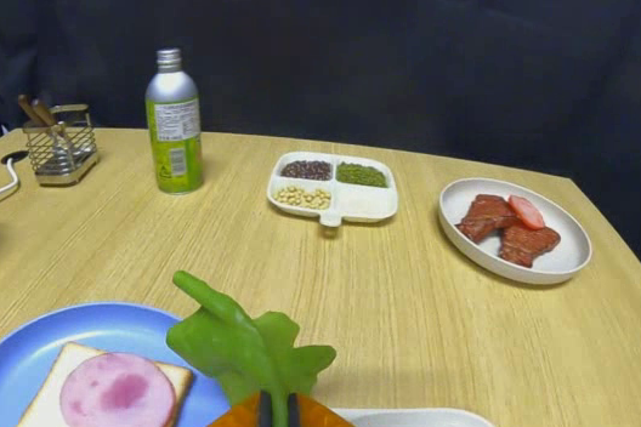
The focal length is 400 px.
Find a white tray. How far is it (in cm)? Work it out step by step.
Pixel: (359, 204)
Edge pixels: (268, 183), (397, 198)
Span in pixels = √((397 - 268)² + (198 - 183)²) = 130 px
Physical span ≈ 16.3 cm
Depth = focal length × physical span / span in pixels = 400 × 16.3 / 130 = 50.2 cm
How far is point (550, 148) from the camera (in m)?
0.625
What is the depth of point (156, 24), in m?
0.646
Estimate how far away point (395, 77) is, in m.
0.618
